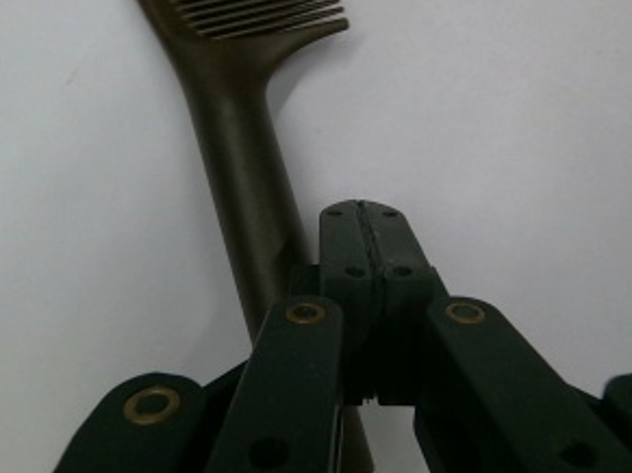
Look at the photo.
What's the depth of pixel column 281, row 42 in this frame? Tell me briefly. 122 mm.
Which is the closer of the two, pixel column 283, row 324 or pixel column 177, row 235? Answer in a sentence. Pixel column 283, row 324 is the nearer one.
Report the point-to-point distance between pixel column 515, row 142 and pixel column 411, row 469. Tell me briefly. Straight line: 89 mm.
